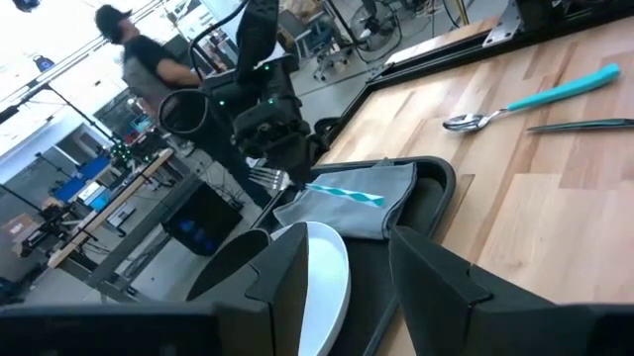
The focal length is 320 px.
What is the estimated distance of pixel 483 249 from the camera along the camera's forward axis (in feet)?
1.009

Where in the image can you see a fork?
(265, 179)

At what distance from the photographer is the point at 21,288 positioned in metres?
5.172

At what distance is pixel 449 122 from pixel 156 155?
117.16 inches

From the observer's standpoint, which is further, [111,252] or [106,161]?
[106,161]

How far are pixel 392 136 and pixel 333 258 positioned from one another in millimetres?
255

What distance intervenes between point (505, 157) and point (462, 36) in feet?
1.401

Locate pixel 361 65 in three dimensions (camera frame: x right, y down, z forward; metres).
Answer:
(0.510, -1.428, 3.965)

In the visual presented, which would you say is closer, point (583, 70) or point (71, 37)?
point (583, 70)

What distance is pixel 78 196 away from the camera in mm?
4458

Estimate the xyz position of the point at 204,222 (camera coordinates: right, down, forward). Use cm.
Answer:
(-96.9, 34.6, 269.3)

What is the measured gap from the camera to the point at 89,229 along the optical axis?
2.464 m

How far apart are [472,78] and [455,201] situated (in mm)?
276

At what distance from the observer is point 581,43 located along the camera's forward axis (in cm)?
42.9

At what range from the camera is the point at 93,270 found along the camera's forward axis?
265.6 centimetres

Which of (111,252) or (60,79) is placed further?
(60,79)

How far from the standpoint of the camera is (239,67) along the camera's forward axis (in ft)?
1.594

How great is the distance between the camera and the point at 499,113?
425 mm
